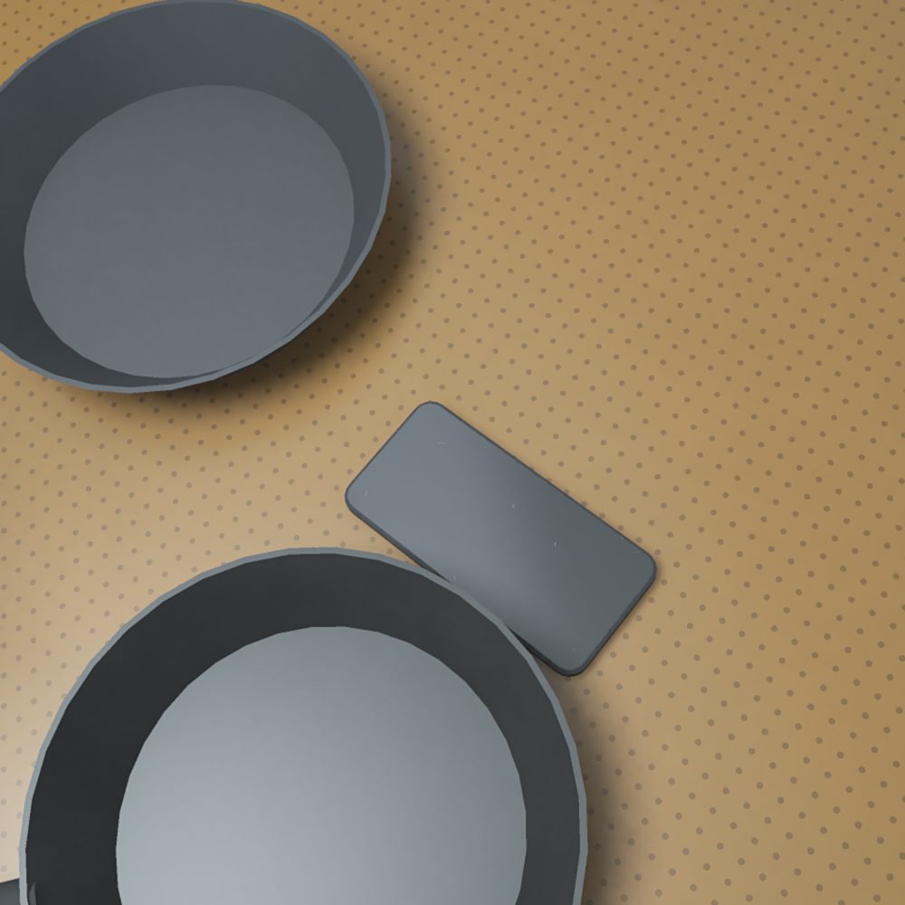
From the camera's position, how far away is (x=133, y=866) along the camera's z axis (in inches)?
21.51

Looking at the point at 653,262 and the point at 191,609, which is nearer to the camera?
the point at 191,609

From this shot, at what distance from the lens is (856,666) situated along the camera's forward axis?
548 millimetres

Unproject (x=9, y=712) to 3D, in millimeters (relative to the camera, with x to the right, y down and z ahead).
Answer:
(-212, 125, 583)

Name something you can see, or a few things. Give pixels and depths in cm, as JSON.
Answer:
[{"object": "pan", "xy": [182, 193], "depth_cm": 67.7}]

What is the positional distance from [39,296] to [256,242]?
0.122 m

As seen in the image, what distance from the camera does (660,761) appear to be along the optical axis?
1.778ft

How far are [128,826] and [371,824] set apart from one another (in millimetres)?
112

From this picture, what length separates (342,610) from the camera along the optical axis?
569mm

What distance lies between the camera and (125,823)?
0.554 meters

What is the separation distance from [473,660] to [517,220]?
0.242 m

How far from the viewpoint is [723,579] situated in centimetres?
56.9

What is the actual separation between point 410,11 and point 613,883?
1.609 ft

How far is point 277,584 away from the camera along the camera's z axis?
55.9 cm

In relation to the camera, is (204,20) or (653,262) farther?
(204,20)

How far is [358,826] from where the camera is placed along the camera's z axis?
1.778 ft

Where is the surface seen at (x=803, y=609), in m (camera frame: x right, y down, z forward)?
(0.161, 0.072, 0.560)
